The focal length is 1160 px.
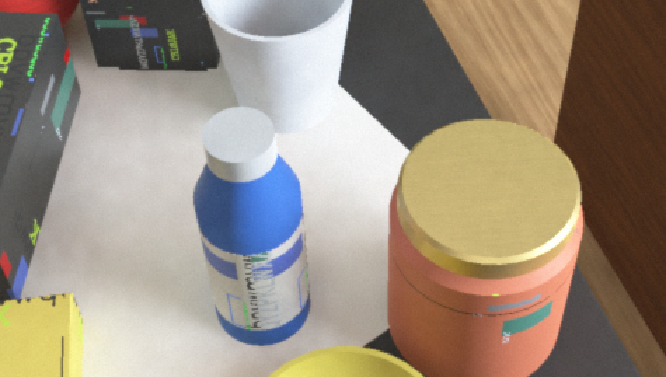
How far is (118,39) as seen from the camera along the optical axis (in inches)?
26.10

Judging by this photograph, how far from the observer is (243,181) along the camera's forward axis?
479 millimetres

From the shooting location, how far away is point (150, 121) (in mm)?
659

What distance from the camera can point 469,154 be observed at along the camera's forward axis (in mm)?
498

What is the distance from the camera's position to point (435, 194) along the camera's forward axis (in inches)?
19.11

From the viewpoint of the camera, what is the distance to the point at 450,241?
471 millimetres

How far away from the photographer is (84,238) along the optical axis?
0.611 m

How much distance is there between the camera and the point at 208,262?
20.93 inches

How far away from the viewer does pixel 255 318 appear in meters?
0.548
